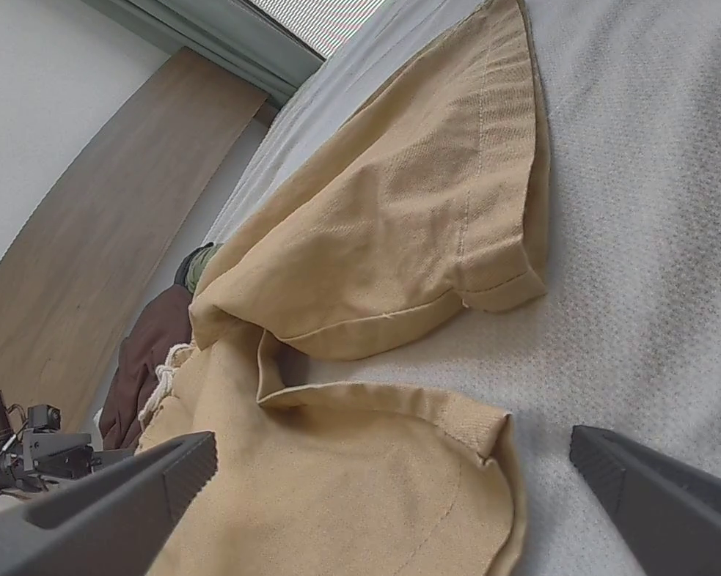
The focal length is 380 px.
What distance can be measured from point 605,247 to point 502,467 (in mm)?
62

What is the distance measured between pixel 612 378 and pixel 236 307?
0.162 m

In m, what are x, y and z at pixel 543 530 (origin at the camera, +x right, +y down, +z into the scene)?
(0.040, 0.056, 0.072)

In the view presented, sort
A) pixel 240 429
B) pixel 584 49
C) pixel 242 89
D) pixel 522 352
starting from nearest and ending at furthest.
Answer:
pixel 522 352 → pixel 584 49 → pixel 240 429 → pixel 242 89

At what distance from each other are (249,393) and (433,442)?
110 millimetres

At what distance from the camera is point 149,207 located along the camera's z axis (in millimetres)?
1044

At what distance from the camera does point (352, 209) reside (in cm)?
14.6

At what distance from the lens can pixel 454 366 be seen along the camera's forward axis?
0.385 feet

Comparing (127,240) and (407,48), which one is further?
(127,240)

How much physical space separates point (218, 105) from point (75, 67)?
54.5 centimetres

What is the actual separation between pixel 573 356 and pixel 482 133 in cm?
8.5

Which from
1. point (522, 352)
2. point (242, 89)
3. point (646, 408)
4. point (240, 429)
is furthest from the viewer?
point (242, 89)

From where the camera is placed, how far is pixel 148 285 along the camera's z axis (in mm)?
998

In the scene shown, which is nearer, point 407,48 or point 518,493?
point 518,493

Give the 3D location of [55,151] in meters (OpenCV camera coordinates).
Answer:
(-0.951, -0.392, 0.944)

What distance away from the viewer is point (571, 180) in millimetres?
106

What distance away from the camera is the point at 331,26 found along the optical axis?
1.150 m

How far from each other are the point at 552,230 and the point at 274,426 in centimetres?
13.6

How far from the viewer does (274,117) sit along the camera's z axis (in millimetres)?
1360

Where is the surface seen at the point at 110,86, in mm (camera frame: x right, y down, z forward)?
(-883, -671, 1071)

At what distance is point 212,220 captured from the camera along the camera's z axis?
3.758ft

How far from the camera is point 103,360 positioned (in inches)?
34.87

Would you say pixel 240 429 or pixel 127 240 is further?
pixel 127 240
